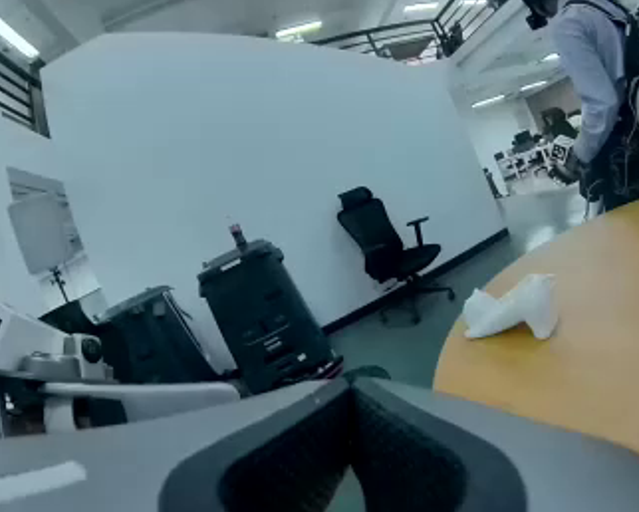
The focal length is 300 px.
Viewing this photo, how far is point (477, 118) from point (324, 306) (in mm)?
5775

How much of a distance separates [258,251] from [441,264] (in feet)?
5.998

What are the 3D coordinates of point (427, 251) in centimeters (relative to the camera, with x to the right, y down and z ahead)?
(86.8, -3.5, 231.1)

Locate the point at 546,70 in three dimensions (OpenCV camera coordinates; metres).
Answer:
(4.212, -3.501, 4.084)

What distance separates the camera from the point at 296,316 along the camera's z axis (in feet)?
6.220

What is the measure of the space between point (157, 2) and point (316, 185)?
4556mm

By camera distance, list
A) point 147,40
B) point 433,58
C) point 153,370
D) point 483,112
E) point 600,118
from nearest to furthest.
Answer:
point 600,118, point 153,370, point 147,40, point 433,58, point 483,112

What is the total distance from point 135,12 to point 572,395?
20.738 ft

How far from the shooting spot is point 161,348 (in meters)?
1.751

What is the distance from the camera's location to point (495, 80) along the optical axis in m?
4.450

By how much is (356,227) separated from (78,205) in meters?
2.364

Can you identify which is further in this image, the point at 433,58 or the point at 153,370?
the point at 433,58

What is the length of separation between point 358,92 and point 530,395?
297.2 cm

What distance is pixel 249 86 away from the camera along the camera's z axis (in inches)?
97.24

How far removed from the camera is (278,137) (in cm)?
252.2

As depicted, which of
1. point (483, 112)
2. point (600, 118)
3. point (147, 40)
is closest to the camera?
point (600, 118)

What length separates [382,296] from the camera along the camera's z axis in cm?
266.2

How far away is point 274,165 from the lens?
2.512m

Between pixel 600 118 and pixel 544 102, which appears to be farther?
pixel 544 102

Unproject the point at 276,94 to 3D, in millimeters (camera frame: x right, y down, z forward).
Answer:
(-415, -1460, 2519)

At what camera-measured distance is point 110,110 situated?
7.328 feet

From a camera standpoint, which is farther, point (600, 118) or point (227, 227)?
point (227, 227)

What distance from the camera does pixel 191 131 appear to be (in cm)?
237.8
